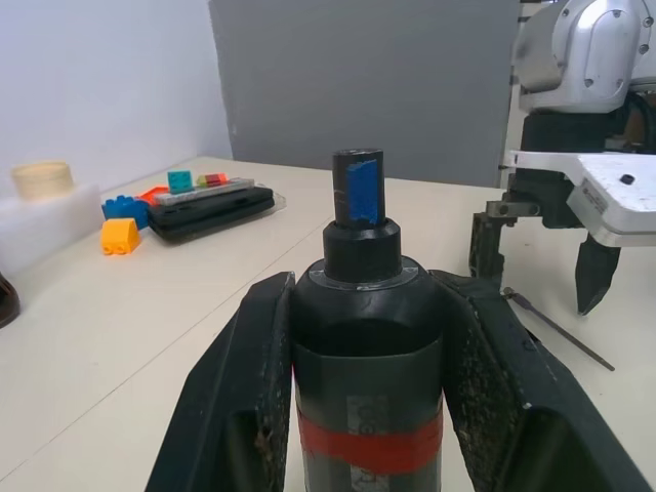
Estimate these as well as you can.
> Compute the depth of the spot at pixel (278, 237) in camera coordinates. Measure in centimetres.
Approximately 48.4 cm
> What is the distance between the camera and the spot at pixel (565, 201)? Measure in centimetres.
Approximately 23.2 cm
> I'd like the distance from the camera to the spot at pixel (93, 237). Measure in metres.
Approximately 0.515 m
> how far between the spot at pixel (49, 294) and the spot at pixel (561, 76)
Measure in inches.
Approximately 18.0 in
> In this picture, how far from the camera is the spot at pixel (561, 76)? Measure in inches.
Approximately 8.6 in
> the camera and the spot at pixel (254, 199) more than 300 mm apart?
Yes
